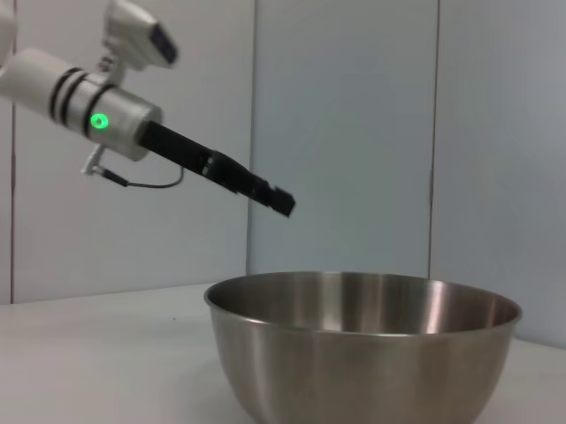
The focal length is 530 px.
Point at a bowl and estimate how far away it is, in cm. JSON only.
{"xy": [321, 348], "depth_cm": 28.0}
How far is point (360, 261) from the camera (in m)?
0.804
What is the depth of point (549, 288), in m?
0.611
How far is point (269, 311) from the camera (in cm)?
44.9
